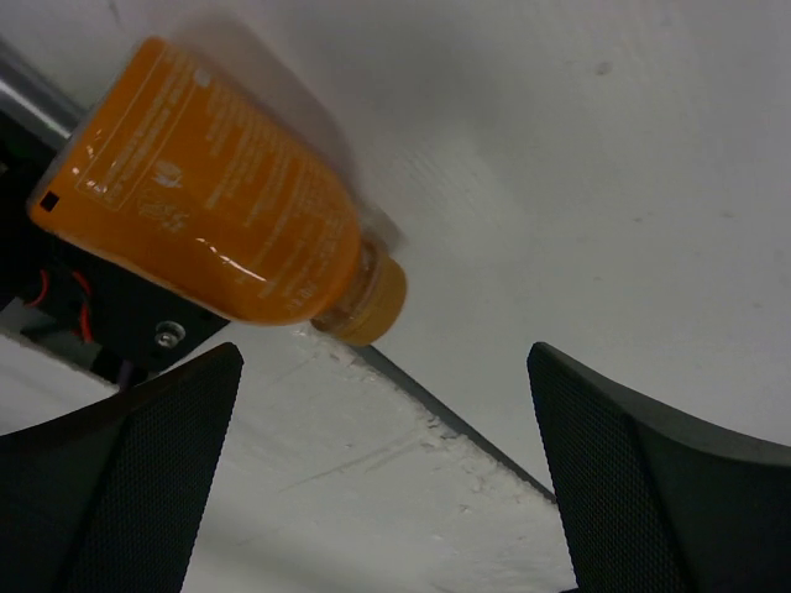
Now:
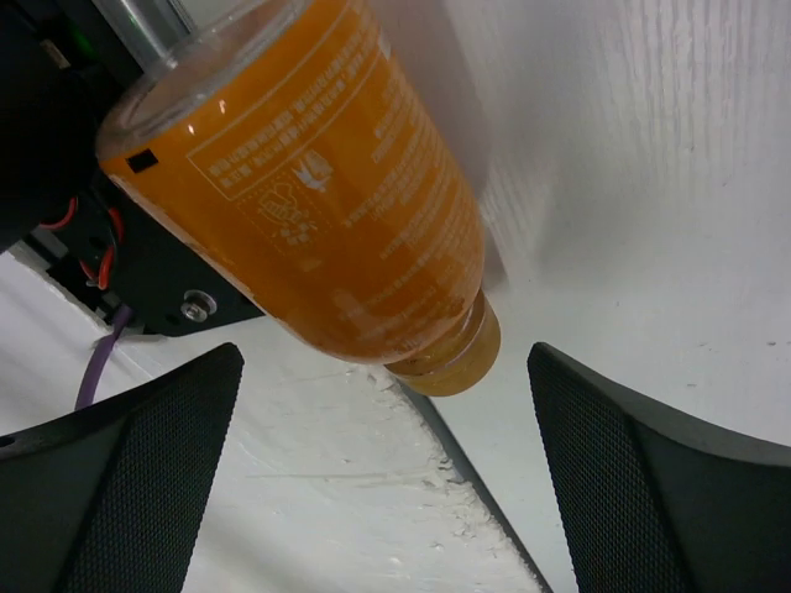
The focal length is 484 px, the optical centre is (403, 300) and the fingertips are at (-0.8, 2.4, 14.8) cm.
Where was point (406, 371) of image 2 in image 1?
[331, 323]
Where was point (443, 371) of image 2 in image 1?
[359, 314]
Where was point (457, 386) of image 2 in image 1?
[379, 326]
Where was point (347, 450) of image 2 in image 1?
[345, 434]
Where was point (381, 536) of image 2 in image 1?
[412, 515]
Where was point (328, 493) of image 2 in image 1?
[348, 485]
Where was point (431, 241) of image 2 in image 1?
[284, 206]
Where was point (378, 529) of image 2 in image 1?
[407, 508]
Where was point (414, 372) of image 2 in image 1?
[339, 322]
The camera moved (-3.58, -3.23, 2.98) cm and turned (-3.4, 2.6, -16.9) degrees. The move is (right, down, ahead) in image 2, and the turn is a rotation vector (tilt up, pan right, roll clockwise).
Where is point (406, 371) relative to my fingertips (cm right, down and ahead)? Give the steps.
Match in image 1: (331, 323)
Lens distortion: small
Without the rotation = (331, 323) rotated by (3.4, -2.6, 16.9) degrees = (309, 269)
Shift in y = 269 - 371 = -102 px
Pixels from centre = 269 - 300 = -31 px
Depth = (focal length × move down - pixels from centre × move ahead) / shift = (484 × (-3.23) - (-31) × 2.98) / (-102) = (-1563.32 - (-92.38)) / (-102) = -1470.94 / (-102) = 14.4 cm
Right of the camera = (x - centre x) × depth / focal length = (406 - 403) × 14.4 / 484 = 0.1 cm
Down from the camera = (y - centre y) × depth / focal length = (371 - 300) × 14.4 / 484 = 2.1 cm
From the fingertips = (right, down, depth) - fingertips = (0.1, 2.1, 14.4) - (-0.8, 2.4, 14.8) = (0.9, -0.3, -0.4) cm
Would closing now pinch that exact spot? yes
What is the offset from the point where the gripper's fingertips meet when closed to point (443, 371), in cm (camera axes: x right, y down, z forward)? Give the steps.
Match in image 1: (359, 314)
Lens distortion: small
Without the rotation = (359, 314) rotated by (3.4, -2.6, 16.9) degrees = (339, 269)
Shift in x = 339 - 443 = -104 px
Pixels from centre = 339 - 403 = -64 px
Depth = (focal length × move right - pixels from centre × move ahead) / shift = (484 × (-3.58) - (-64) × 2.98) / (-104) = (-1732.72 - (-190.72)) / (-104) = -1542 / (-104) = 14.8 cm
Right of the camera = (x - centre x) × depth / focal length = (443 - 403) × 14.8 / 484 = 1.2 cm
Down from the camera = (y - centre y) × depth / focal length = (371 - 300) × 14.8 / 484 = 2.2 cm
From the fingertips = (right, down, depth) - fingertips = (1.2, 2.2, 14.8) - (-0.8, 2.4, 14.8) = (2.0, -0.2, 0.0) cm
Would closing now pinch that exact spot? maybe
